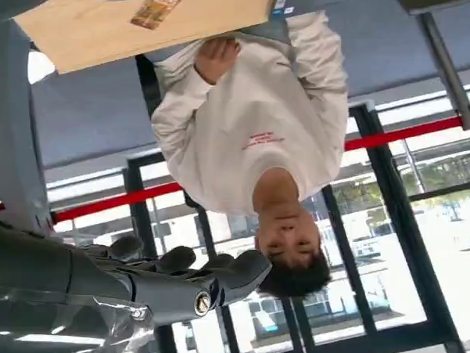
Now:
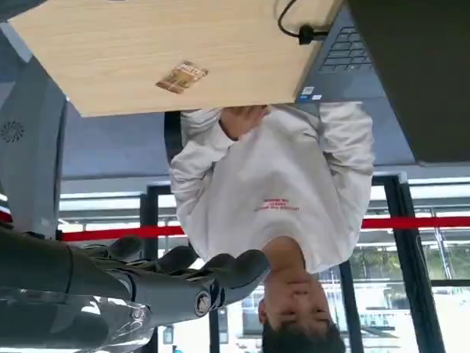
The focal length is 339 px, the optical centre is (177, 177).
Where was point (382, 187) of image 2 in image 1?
[353, 118]
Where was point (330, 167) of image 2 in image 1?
[307, 91]
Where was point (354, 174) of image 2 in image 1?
[330, 94]
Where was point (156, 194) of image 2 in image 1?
[137, 166]
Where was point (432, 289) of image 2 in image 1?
[411, 205]
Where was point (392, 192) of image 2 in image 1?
[363, 121]
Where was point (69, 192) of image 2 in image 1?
[53, 180]
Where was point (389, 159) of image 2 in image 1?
[357, 90]
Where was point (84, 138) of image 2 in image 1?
[55, 122]
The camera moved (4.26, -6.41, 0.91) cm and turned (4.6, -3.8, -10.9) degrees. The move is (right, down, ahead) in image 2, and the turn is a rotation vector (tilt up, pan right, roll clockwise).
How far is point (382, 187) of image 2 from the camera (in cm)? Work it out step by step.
Same point in image 1: (353, 118)
Lens distortion: small
With the camera's turn undone = (353, 118) rotated by (-4.6, 3.8, 10.9) degrees = (387, 181)
Parallax in y = 181 - 187 = -6 px, too small to triangulate
Depth: about 345.8 cm
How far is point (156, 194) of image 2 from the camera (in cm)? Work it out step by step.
Same point in image 1: (137, 166)
Lens distortion: small
With the camera's turn undone = (137, 166) rotated by (-4.6, 3.8, 10.9) degrees = (160, 188)
Parallax in y = 188 - 194 = -6 px, too small to triangulate
Depth: about 371.4 cm
